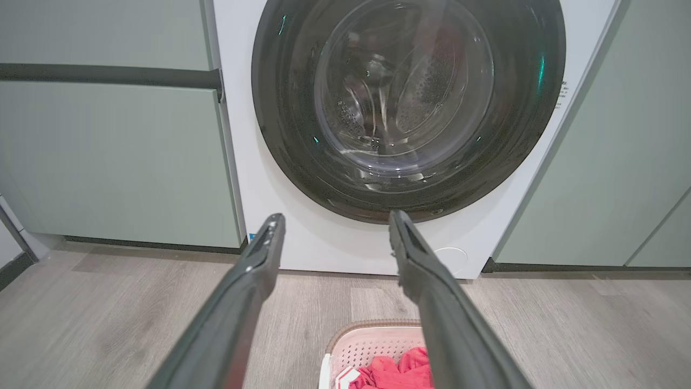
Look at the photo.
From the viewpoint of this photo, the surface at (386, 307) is 0.649 m away.
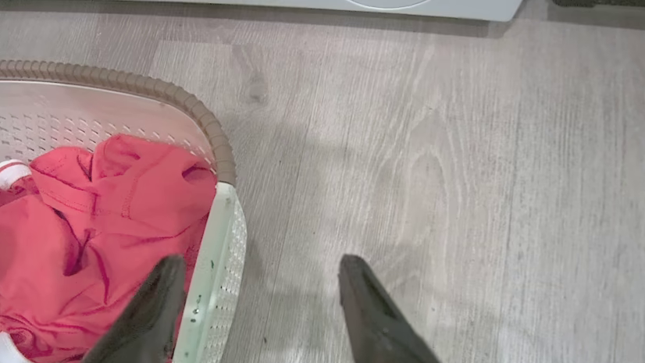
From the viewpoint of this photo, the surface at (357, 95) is 0.386 m away.
